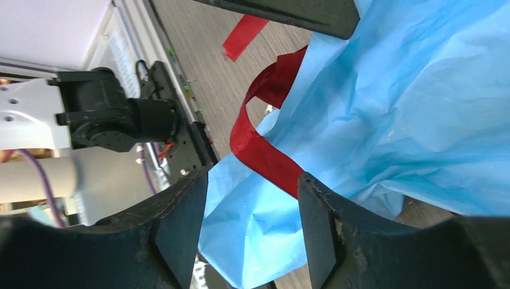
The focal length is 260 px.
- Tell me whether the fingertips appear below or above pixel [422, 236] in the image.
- above
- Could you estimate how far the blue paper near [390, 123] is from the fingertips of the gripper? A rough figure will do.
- roughly 4 in
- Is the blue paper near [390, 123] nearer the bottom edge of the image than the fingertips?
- no
